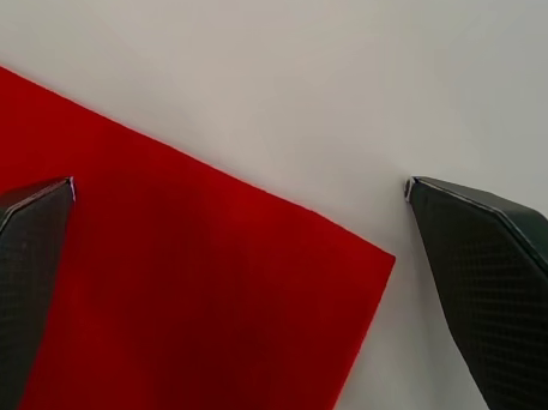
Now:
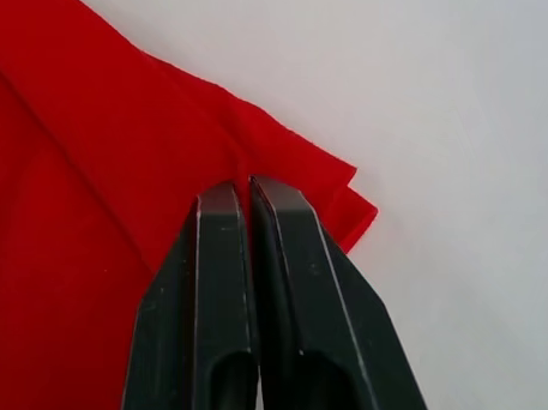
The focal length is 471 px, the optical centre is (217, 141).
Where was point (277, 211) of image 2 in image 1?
on the gripper
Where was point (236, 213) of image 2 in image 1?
on the gripper
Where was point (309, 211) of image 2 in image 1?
on the gripper
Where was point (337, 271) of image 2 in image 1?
on the gripper
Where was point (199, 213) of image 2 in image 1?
on the gripper
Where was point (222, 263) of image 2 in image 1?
on the gripper
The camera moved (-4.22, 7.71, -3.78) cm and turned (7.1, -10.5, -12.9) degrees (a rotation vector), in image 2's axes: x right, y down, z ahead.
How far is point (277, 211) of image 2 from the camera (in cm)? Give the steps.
Same point in image 1: it moves with the camera, so can't triangulate
Depth by eye ≈ 7.4 cm
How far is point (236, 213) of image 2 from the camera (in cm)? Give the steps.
Same point in image 1: it moves with the camera, so can't triangulate
Depth by eye ≈ 7.5 cm
